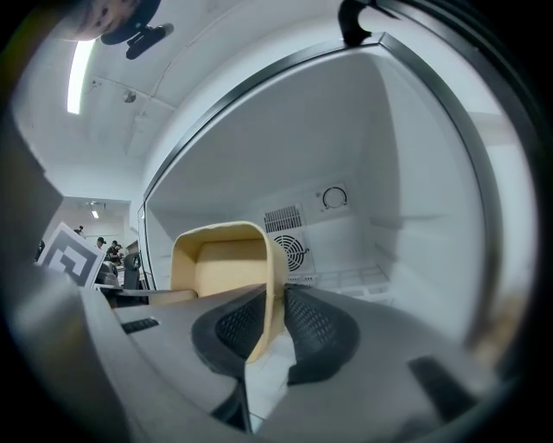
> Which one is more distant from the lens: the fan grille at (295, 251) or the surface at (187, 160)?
The farther one is the fan grille at (295, 251).
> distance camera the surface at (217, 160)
5.4 in from the camera.
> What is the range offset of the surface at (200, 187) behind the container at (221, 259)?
Close to 1.6 in.
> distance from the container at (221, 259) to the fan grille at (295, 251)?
They're about 6.7 in apart.
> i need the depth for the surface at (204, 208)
Roughly 10.8 in.
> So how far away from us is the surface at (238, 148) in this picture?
The depth is 5.0 in.
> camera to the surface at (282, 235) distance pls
Roughly 11.5 in.
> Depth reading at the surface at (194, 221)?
Depth: 10.7 in.
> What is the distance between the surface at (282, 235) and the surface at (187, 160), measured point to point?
8.9 in
